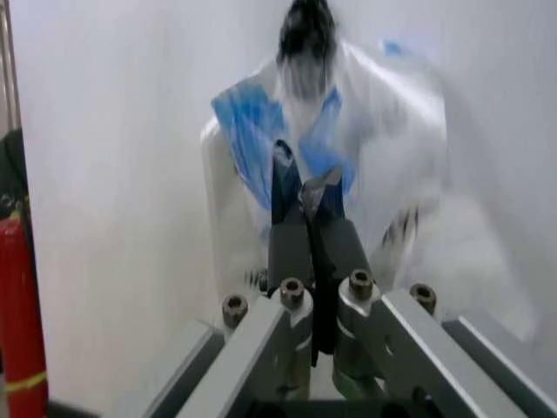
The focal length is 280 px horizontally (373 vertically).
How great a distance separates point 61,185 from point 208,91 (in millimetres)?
455

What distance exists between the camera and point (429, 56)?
36.8 cm

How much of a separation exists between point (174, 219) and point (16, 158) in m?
0.873

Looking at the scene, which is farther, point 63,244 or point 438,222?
point 63,244

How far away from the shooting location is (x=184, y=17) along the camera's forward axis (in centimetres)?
51.6

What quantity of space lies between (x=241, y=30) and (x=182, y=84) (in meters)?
0.137

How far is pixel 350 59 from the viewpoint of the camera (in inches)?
14.81

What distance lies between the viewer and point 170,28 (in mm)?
530

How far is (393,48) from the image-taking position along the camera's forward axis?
1.205ft

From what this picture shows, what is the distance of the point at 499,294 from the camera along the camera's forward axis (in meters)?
0.351

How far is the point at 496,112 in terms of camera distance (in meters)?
0.344

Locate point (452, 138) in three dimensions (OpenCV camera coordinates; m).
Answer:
(0.228, -0.071, 0.362)

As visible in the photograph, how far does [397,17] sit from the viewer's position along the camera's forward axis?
1.247 ft

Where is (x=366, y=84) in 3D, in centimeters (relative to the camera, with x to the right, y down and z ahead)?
(11.6, -12.1, 36.1)

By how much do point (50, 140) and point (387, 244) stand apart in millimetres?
791

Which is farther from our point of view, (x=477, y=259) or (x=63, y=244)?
(x=63, y=244)

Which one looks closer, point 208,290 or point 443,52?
point 443,52
